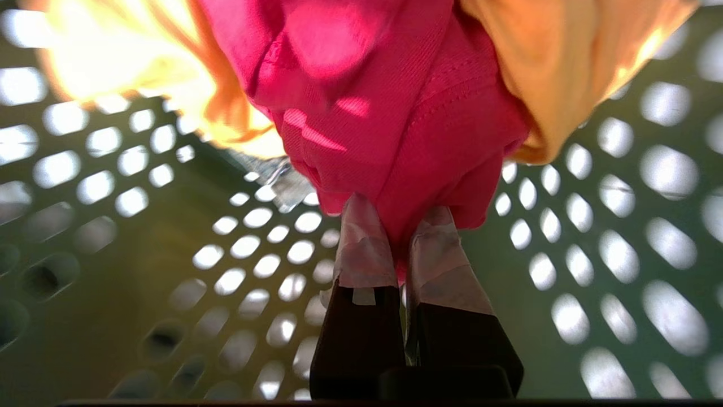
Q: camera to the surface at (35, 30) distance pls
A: 159 mm
